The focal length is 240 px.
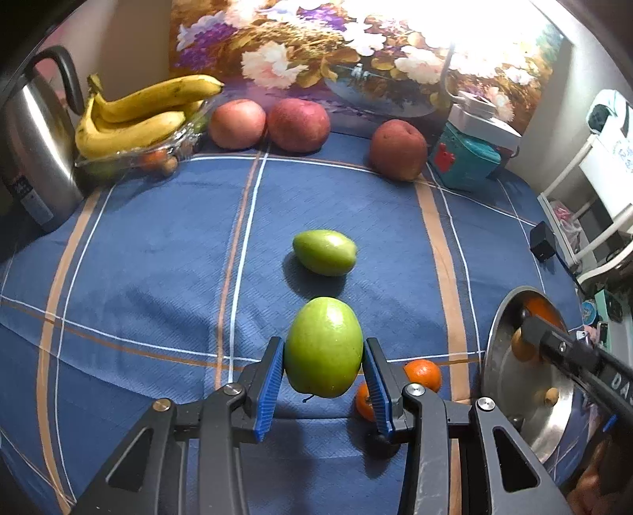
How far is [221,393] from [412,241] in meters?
0.22

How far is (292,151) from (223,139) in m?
0.09

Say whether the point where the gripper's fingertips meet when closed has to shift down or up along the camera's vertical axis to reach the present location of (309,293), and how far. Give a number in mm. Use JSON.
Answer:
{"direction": "up", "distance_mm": 23}

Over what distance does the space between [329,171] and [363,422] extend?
25.7cm

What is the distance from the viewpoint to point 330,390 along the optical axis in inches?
4.04

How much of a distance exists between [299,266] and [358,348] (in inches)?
4.45

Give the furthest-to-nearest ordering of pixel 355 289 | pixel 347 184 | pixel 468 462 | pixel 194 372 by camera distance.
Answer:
pixel 347 184 → pixel 355 289 → pixel 194 372 → pixel 468 462

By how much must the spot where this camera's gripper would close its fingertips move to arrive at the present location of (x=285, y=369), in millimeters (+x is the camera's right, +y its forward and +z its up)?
(-18, -15, -11)

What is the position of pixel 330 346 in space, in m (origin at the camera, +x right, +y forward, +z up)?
(0.004, 0.102, -0.029)

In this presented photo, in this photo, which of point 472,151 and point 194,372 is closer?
point 194,372

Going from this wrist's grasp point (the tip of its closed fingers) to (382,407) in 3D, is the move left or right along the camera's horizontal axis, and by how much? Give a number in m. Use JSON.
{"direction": "right", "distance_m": 0.022}

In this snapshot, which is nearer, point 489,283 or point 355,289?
point 355,289

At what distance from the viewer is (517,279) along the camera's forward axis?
255 mm

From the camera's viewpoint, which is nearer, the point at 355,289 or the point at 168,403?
the point at 168,403

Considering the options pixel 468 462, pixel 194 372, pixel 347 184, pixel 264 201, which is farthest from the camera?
pixel 347 184

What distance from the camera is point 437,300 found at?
8.42 inches

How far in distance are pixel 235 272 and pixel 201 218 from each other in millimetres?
72

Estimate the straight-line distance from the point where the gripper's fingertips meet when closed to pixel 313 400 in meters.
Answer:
0.06

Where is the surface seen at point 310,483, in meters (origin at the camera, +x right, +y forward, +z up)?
(-0.008, 0.134, -0.153)

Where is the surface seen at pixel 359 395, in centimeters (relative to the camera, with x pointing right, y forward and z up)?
(2.8, 15.6, -8.2)

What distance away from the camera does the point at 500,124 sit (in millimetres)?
214

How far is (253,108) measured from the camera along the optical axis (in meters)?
0.23

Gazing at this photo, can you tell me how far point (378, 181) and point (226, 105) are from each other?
0.685 ft

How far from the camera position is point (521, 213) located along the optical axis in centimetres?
33.4

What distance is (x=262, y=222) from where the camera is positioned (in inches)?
8.66

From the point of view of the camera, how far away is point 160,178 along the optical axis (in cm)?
22.2

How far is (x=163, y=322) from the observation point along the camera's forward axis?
0.17m
